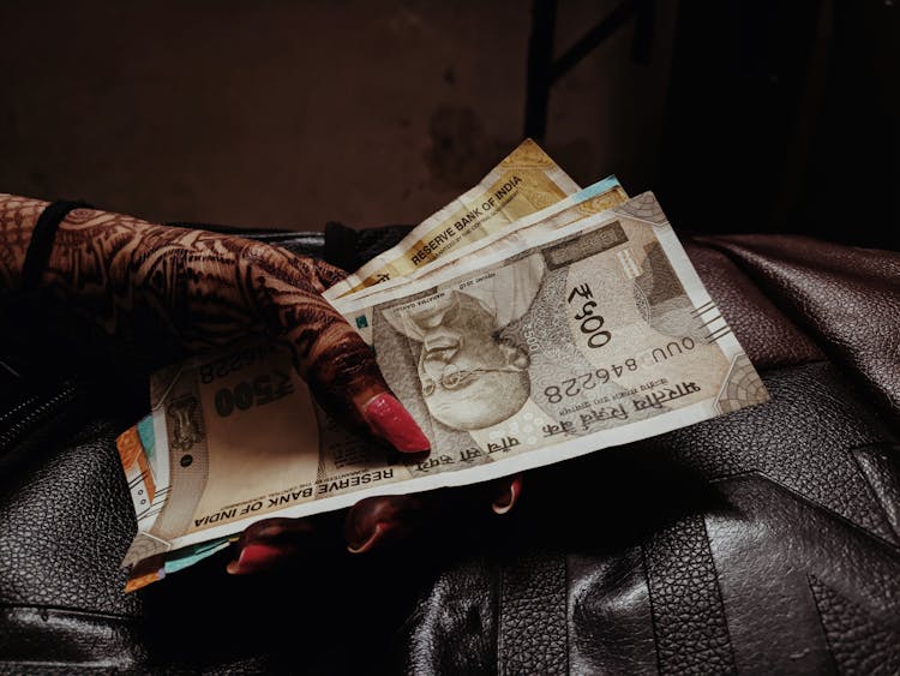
What's the span of the banknote at (462, 381) along its longest direction (metres)? Round it.

0.14 meters

Range to the banknote at (462, 381) (metres)? Round it.

0.18 meters

